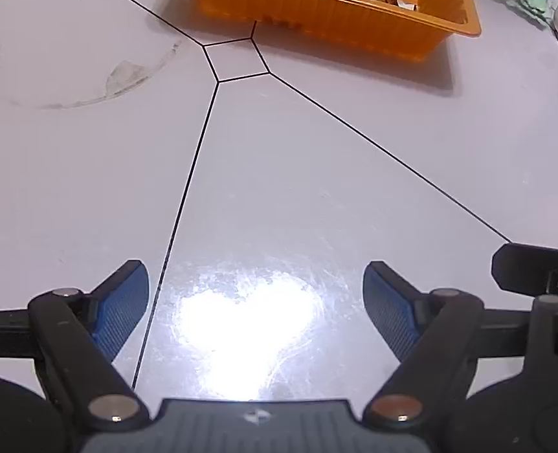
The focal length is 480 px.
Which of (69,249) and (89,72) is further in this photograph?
(89,72)

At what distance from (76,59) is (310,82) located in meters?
0.20

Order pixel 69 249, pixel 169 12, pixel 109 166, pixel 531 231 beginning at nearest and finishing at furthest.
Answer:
pixel 69 249
pixel 109 166
pixel 531 231
pixel 169 12

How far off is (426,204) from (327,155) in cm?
8.4

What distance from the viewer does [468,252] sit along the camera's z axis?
13.37 inches

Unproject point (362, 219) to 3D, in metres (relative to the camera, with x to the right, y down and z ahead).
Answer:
(0.059, -0.005, 0.338)

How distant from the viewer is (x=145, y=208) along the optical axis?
1.031 ft

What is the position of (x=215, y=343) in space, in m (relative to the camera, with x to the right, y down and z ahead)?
(-0.037, 0.071, 0.283)

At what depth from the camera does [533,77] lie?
1.484 ft

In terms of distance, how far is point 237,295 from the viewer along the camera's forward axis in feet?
0.98

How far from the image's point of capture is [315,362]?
287mm

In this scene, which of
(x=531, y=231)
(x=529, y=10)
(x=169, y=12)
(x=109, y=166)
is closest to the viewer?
(x=109, y=166)

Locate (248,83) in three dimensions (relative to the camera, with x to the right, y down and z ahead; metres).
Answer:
(-0.024, -0.116, 0.380)

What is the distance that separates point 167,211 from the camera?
31.6 centimetres

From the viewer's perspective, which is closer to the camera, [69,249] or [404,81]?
[69,249]

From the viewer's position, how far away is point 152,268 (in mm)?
297

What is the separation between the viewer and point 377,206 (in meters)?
0.34

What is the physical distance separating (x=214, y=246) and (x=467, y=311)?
0.23 meters

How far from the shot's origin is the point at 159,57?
379 mm

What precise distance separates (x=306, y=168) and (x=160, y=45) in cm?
16.9

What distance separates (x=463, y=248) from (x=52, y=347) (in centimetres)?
31.7

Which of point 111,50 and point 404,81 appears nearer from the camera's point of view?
point 111,50

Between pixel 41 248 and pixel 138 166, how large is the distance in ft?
0.29
